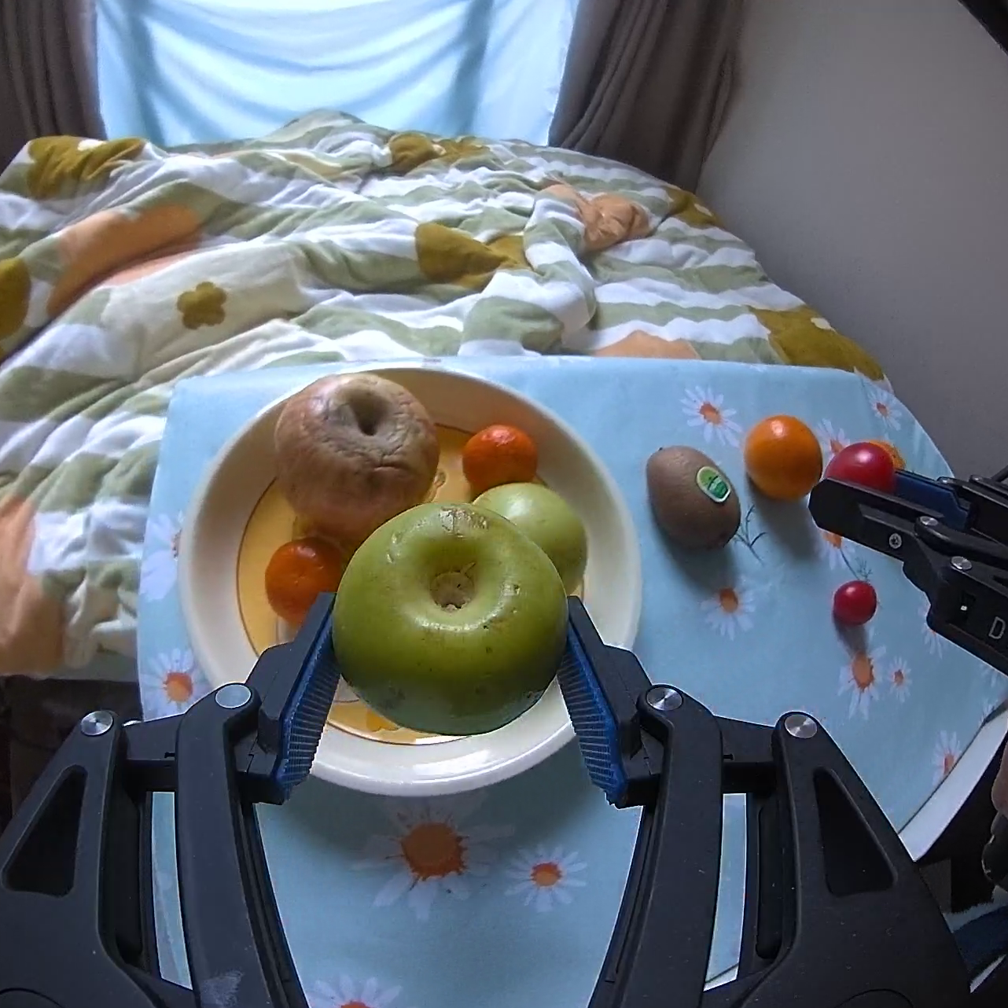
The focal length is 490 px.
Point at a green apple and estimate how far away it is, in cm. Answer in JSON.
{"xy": [451, 608], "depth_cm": 9.0}
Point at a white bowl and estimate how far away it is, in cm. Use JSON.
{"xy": [464, 402], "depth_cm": 25.1}
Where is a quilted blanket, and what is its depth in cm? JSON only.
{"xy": [97, 222], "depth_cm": 49.0}
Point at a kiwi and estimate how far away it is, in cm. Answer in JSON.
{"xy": [696, 505], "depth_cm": 22.9}
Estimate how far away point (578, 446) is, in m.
0.232
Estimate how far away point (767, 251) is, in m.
0.935
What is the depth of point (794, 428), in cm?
25.0
